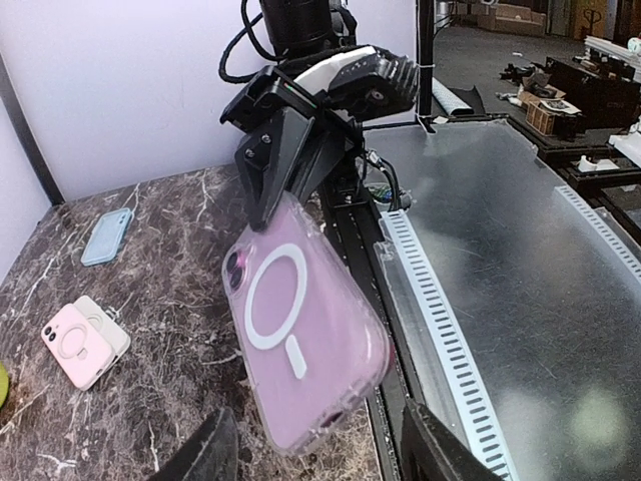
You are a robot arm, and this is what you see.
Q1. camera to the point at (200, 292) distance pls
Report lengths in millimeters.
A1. approximately 463 millimeters

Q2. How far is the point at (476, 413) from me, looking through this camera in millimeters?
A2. approximately 293 millimeters

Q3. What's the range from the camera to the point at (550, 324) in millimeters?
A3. approximately 351 millimeters

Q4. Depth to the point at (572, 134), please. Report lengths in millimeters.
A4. approximately 2288 millimeters

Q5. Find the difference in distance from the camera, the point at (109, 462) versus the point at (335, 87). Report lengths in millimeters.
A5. approximately 86 millimeters

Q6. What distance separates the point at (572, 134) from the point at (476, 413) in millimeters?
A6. approximately 3089 millimeters

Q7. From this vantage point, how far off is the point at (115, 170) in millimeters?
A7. approximately 793 millimeters

